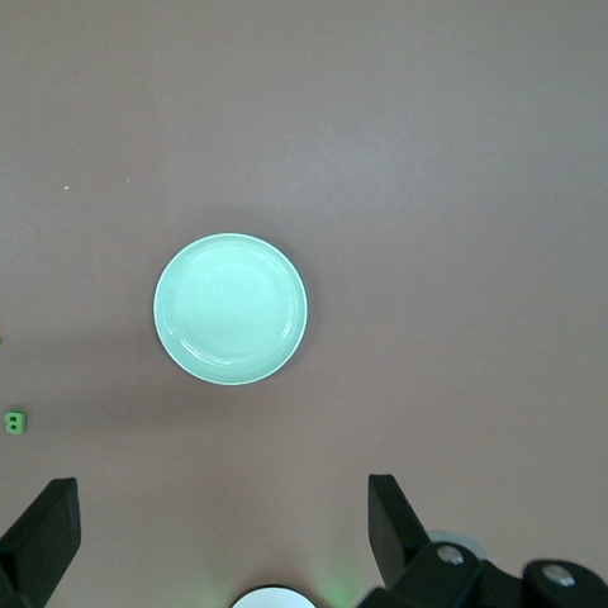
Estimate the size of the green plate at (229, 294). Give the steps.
True size ≈ 19.7 cm
Opposite edges: (176, 255), (283, 363)
Size in the image = √((283 − 176)² + (363 − 255)²) = 152 px
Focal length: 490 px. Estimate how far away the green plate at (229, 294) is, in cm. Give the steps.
Depth = focal length × true size ÷ size in the image = 490 × 19.7 ÷ 152 = 63.5 cm
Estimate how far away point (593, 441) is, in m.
0.676
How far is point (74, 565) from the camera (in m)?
0.718
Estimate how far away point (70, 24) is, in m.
0.610
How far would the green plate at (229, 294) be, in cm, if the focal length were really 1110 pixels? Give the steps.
Depth = focal length × true size ÷ size in the image = 1110 × 19.7 ÷ 152 = 143.9 cm
